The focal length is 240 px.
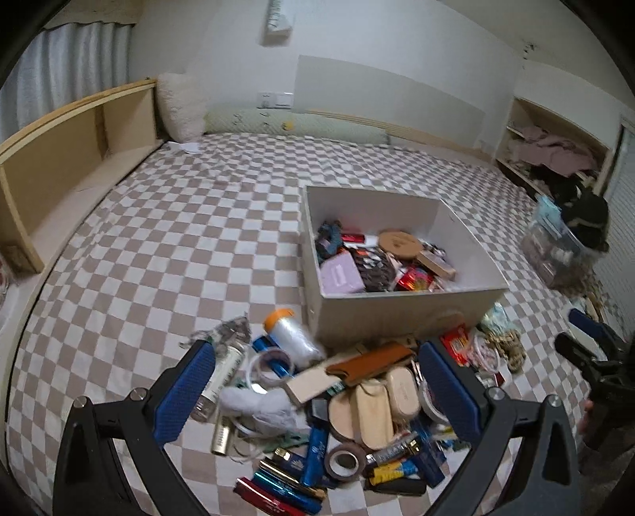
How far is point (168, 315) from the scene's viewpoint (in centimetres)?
31.1

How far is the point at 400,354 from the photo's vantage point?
0.908 feet

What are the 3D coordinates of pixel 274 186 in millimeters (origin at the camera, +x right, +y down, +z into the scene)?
(-111, -230, 623)

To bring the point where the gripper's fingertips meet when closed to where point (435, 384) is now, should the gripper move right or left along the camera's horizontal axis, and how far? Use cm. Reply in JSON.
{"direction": "right", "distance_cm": 5.3}

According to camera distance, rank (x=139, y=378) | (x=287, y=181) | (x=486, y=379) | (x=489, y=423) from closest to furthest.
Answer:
1. (x=489, y=423)
2. (x=139, y=378)
3. (x=486, y=379)
4. (x=287, y=181)

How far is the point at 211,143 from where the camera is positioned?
806 mm

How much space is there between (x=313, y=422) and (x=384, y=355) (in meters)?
0.119

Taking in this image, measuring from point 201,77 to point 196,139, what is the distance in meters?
0.403

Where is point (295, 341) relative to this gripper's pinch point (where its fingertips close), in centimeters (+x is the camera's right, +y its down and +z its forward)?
(-2.4, 5.0, 15.8)

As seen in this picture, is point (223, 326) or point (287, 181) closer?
point (223, 326)

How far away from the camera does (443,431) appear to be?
23.8cm

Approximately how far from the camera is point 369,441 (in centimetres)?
20.8

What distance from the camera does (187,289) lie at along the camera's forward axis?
35.6 cm

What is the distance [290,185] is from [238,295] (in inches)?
15.20

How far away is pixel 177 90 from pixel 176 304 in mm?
842

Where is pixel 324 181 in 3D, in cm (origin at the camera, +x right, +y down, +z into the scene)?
(2.8, -26.1, 67.3)

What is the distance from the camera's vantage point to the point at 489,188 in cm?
93.0

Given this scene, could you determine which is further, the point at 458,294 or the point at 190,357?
the point at 458,294

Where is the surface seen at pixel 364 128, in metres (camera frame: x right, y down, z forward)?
(0.242, -0.703, 1.028)

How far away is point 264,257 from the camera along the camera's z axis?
0.444 metres

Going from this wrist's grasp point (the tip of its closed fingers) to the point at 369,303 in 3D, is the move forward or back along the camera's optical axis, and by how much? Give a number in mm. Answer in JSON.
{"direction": "forward", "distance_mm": 133}

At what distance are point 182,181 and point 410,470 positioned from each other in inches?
31.15

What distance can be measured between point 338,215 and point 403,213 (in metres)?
0.146

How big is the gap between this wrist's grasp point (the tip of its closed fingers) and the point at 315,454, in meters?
0.176

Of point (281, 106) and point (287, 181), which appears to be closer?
point (287, 181)

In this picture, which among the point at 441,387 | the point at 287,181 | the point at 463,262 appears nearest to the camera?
the point at 441,387

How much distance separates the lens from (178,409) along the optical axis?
7.0cm
